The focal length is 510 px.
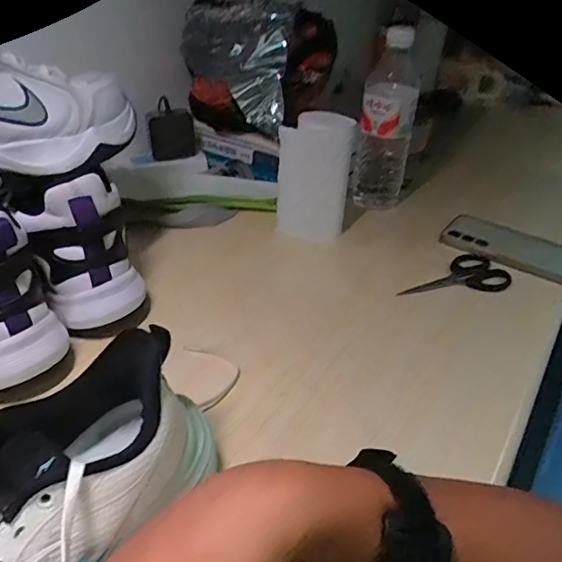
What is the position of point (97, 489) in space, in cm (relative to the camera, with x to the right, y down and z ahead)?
(-9.0, 10.3, 25.3)

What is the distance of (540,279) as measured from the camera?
1.844 ft

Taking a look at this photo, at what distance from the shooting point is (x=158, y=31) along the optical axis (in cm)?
67.8

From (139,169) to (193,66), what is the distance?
0.574 ft

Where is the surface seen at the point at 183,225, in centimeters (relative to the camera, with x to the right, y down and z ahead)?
(-12.5, -7.1, 65.6)

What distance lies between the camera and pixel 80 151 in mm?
420

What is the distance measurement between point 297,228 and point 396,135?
18.4cm

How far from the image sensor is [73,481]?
0.783 feet

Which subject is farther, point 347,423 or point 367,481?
point 347,423

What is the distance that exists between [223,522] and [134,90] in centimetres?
63.2

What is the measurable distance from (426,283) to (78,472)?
0.429 meters

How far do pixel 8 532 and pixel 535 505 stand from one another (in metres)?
0.272

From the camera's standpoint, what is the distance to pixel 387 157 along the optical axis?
69.9cm

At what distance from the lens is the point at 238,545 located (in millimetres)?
201

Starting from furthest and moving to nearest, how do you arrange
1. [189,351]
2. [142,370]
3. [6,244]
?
1. [189,351]
2. [6,244]
3. [142,370]

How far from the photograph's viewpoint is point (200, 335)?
1.556ft

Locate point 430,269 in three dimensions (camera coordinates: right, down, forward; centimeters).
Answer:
(17.7, -1.3, 61.1)

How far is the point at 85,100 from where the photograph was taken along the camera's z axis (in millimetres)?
434

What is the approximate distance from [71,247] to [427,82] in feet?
3.786

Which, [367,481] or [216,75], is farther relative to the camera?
[216,75]

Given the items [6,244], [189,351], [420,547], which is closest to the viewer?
[420,547]

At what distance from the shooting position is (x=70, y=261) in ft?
1.414

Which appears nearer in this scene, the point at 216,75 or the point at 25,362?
the point at 25,362
